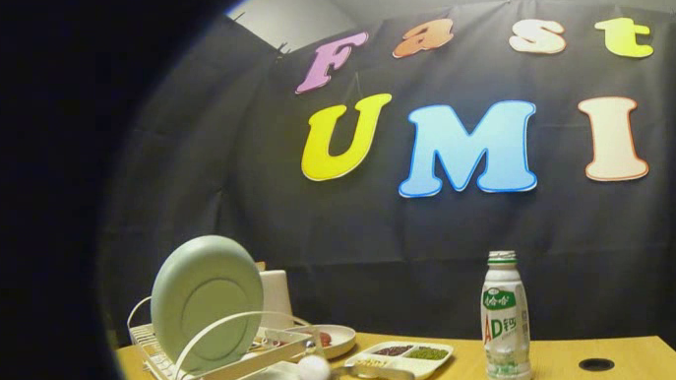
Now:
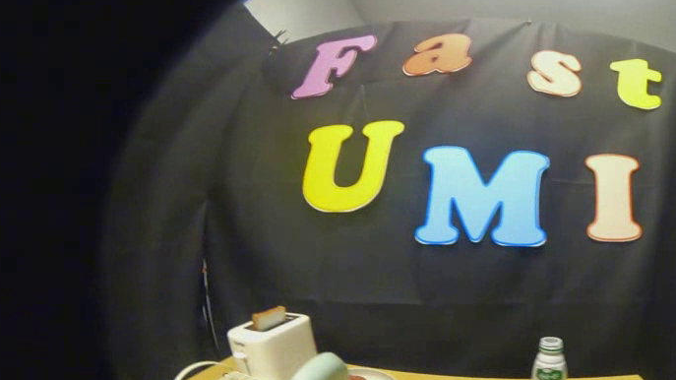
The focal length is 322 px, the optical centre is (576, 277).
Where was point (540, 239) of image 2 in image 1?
[531, 183]
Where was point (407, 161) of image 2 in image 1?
[395, 125]
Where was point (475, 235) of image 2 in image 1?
[459, 184]
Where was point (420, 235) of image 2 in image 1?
[404, 189]
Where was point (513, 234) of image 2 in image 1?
[500, 179]
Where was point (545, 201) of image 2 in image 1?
[534, 145]
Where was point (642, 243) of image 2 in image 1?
[650, 181]
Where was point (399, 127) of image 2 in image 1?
[387, 98]
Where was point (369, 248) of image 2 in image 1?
[357, 209]
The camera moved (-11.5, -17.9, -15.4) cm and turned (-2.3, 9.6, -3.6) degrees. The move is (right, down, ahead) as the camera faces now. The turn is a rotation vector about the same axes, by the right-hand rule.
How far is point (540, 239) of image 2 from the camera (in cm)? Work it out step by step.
Same point in image 1: (531, 183)
Lens distortion: too large to triangulate
Estimated depth ≈ 86.5 cm
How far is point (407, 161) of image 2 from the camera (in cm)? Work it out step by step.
Same point in image 1: (395, 125)
Lens distortion: too large to triangulate
Estimated depth ≈ 73.0 cm
